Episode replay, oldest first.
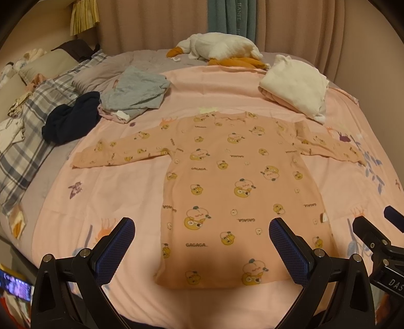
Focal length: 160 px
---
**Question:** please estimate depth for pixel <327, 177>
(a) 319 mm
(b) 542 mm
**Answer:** a

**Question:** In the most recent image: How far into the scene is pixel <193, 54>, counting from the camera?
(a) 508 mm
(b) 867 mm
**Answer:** b

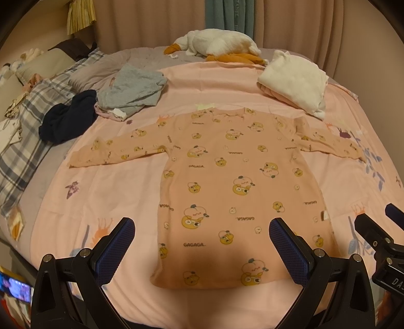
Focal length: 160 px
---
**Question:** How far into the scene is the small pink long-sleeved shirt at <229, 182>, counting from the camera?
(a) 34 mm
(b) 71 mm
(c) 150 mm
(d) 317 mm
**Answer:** d

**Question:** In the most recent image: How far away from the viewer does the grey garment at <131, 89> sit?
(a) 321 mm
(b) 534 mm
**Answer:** b

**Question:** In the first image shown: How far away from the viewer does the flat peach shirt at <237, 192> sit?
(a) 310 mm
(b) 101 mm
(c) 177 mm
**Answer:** a

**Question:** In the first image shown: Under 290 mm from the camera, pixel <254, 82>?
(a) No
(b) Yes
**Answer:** a

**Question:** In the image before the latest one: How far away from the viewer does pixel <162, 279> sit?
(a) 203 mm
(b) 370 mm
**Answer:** a

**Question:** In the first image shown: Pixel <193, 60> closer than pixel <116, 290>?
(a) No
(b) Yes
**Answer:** a

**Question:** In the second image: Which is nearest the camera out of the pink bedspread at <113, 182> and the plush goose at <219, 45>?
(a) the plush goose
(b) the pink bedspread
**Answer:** b

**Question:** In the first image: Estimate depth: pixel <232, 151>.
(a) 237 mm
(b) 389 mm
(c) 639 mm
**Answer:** b

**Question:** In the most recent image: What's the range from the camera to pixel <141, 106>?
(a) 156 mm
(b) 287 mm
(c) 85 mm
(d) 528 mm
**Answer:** d

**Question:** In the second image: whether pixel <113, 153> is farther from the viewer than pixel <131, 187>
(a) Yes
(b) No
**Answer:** a

